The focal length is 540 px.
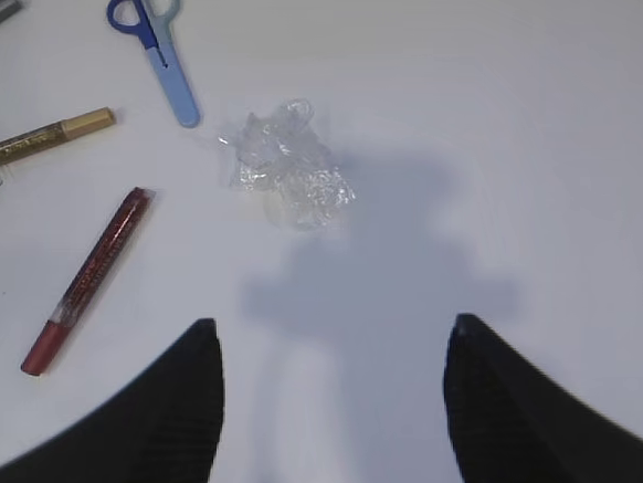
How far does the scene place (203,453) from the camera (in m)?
0.106

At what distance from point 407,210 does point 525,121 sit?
0.104 m

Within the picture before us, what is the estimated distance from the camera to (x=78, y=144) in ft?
1.266

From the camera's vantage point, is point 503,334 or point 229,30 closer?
point 503,334

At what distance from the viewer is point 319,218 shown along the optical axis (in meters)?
0.360

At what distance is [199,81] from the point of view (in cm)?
39.2

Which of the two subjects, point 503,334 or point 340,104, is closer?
point 503,334

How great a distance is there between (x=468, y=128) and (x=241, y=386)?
22.6 cm

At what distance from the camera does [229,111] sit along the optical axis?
38.4cm

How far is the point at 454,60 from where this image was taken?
14.99 inches

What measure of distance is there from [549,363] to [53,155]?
0.356 metres

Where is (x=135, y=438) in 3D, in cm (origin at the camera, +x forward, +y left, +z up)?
(7.6, 2.5, -2.7)

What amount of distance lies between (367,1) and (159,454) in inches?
15.06

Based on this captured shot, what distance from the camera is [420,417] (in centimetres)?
32.8

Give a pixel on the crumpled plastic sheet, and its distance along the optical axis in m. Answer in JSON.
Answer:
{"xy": [290, 178], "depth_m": 0.365}

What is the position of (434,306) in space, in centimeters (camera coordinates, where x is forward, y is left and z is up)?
(34.2, -7.1, -4.1)

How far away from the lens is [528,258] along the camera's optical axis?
0.345m

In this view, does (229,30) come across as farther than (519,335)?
Yes
